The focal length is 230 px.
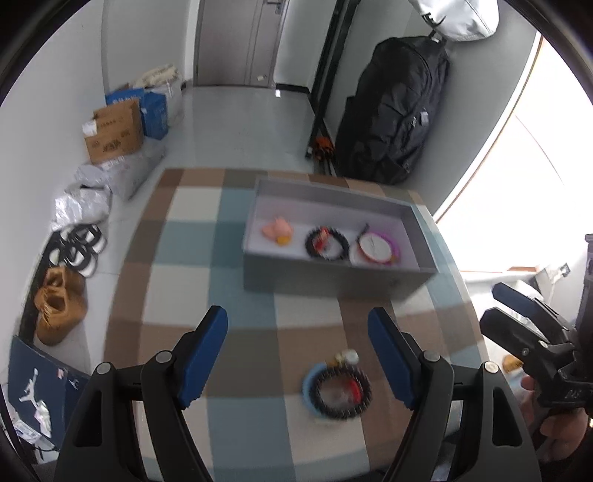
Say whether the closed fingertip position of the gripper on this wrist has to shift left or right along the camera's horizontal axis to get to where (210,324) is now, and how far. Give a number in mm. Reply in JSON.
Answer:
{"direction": "left", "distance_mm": 37}

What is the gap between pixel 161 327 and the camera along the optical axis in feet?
0.567

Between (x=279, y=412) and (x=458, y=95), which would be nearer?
(x=279, y=412)

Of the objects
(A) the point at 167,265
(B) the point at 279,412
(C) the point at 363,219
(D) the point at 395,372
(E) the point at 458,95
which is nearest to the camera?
(D) the point at 395,372

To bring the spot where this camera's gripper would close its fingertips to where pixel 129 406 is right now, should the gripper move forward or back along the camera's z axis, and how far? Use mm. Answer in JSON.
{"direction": "back", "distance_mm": 79}

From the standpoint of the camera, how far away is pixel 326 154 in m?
1.121

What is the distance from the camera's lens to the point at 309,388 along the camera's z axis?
0.163 meters

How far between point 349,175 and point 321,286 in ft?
1.568

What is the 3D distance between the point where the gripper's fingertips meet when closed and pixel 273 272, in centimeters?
6.1

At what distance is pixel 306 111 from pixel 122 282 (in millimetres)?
1903

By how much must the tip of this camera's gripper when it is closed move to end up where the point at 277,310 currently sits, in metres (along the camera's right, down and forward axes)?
(-0.017, 0.019, 0.079)

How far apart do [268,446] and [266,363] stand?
75mm

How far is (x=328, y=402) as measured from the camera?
154mm

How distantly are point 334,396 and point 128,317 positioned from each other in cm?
19.7

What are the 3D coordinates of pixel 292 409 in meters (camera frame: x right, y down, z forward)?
(-0.003, 0.128, 0.156)

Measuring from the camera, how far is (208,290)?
0.205 m

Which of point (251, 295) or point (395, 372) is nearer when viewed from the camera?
point (395, 372)

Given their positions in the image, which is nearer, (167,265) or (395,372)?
(395,372)

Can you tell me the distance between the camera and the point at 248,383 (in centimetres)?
16.3

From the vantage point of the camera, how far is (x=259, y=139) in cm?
120.9

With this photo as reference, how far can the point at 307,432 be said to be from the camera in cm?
14.5

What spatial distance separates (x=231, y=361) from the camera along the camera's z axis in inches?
6.77

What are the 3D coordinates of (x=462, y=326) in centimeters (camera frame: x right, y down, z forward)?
(21.8, 9.7, 22.9)

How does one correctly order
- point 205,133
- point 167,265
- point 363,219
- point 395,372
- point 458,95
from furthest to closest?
1. point 205,133
2. point 458,95
3. point 363,219
4. point 167,265
5. point 395,372

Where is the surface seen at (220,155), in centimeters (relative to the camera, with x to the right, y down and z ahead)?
(-38.5, -50.1, 105.1)

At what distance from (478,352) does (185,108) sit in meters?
2.072

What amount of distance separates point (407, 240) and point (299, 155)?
105.6 centimetres
